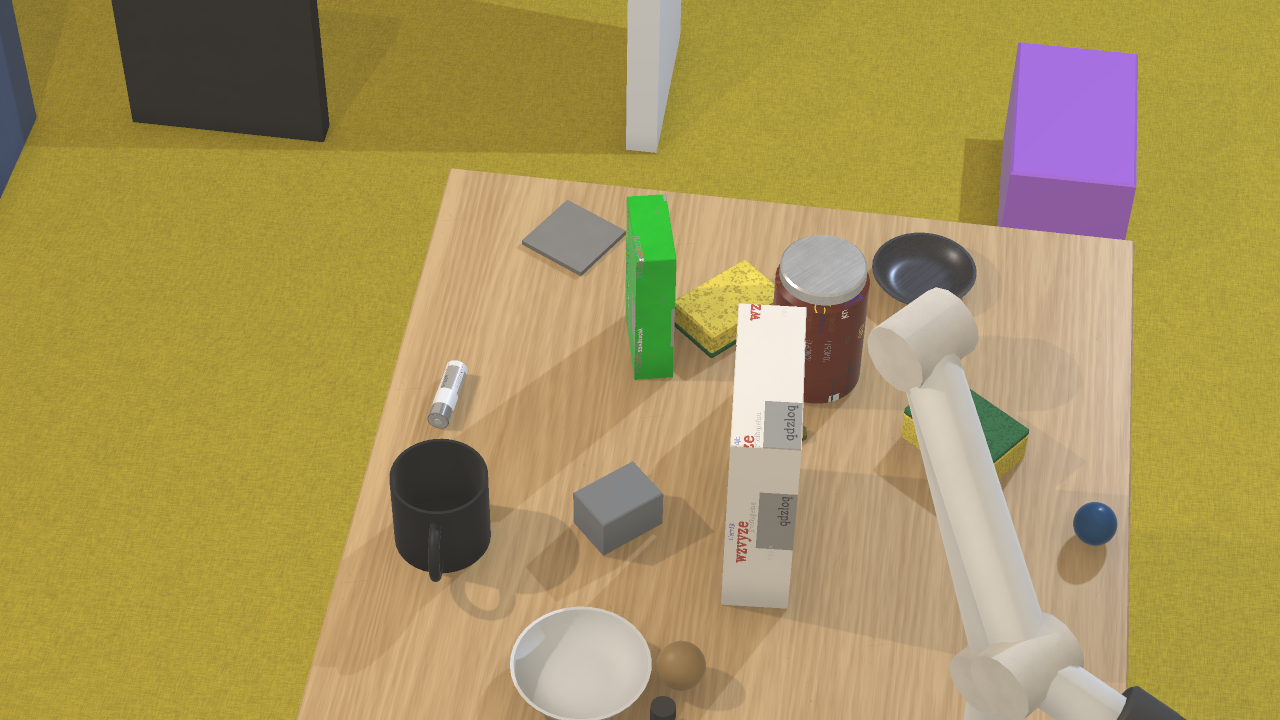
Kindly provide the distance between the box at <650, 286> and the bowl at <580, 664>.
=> Estimated: 37 centimetres.
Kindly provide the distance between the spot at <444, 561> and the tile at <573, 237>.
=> Estimated: 44 centimetres.
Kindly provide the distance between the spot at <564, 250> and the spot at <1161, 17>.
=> Estimated: 198 centimetres.
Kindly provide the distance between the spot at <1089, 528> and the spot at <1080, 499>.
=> Estimated: 7 centimetres.
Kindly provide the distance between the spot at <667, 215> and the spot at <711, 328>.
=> Estimated: 14 centimetres.
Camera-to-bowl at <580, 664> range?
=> Somewhere near 223 centimetres.
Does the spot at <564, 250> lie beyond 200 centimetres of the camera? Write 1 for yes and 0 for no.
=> 1
